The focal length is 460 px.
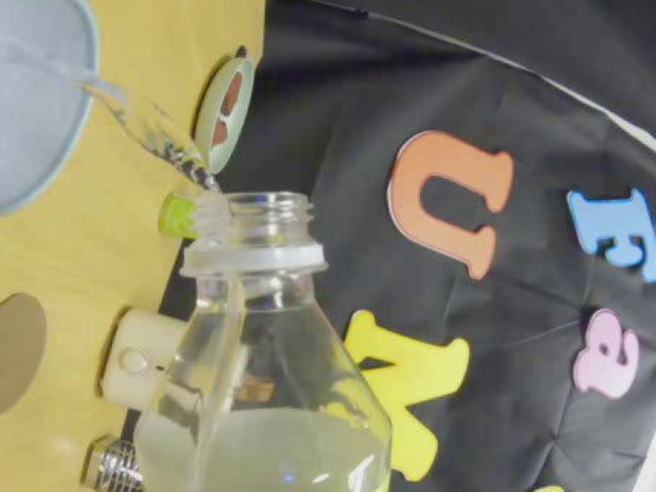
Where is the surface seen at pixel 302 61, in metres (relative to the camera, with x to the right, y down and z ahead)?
(-0.044, -0.485, 0.970)

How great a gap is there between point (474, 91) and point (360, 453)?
3.656 feet

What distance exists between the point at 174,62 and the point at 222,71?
0.546 feet

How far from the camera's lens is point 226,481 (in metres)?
0.084

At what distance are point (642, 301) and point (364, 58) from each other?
3.301 ft

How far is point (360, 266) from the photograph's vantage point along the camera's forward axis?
3.019ft

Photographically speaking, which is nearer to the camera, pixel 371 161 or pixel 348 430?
pixel 348 430

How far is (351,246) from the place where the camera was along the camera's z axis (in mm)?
920

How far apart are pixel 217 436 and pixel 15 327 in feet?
1.101

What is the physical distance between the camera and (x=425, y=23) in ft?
3.196

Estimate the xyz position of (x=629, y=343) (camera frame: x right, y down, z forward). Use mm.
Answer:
(819, 246, 1025)

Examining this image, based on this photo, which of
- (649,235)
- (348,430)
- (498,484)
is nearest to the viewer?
(348,430)

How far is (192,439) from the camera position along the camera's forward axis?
8.9 centimetres

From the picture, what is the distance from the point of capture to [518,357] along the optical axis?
3.144 feet

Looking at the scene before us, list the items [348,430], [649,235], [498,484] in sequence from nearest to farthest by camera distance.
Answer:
[348,430] → [498,484] → [649,235]

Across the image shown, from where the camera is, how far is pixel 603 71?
94.1cm

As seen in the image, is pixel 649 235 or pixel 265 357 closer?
pixel 265 357

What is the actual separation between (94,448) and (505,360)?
84.6 cm

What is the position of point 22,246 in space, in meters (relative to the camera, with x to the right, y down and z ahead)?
(-0.251, -0.011, 0.326)

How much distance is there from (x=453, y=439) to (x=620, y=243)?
2.441ft

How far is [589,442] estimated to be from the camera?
950 millimetres

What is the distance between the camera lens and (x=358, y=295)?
0.912 metres

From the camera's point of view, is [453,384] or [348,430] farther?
[453,384]
